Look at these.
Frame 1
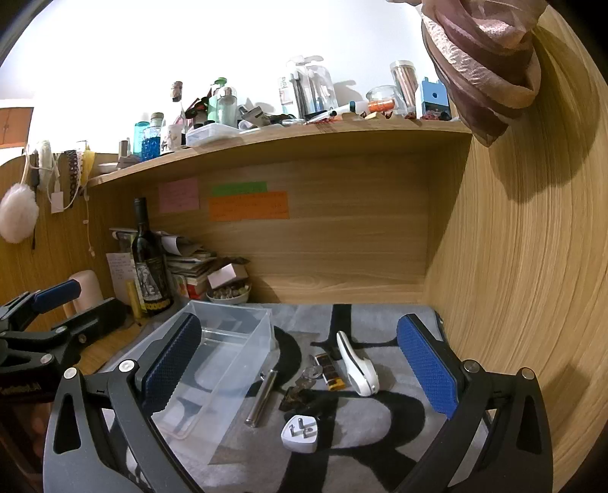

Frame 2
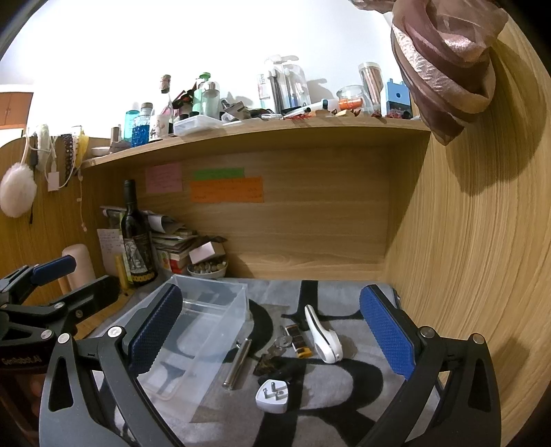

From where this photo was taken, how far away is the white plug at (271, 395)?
It's roughly 0.191 metres from the lens.
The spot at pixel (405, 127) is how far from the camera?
Approximately 0.240 metres.
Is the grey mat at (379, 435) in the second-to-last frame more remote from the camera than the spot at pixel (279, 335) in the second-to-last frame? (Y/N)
N.
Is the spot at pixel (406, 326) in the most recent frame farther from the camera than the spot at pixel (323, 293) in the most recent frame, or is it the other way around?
Farther: the spot at pixel (323, 293) in the most recent frame
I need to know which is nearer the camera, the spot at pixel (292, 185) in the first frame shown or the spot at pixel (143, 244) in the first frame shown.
The spot at pixel (143, 244) in the first frame shown, by the look of it.
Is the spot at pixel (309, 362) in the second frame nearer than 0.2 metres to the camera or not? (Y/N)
N.
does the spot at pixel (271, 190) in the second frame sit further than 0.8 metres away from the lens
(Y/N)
N.
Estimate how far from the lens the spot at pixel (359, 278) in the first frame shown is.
Looks like 0.532 metres.
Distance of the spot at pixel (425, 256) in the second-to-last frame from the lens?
The depth is 0.483 metres.
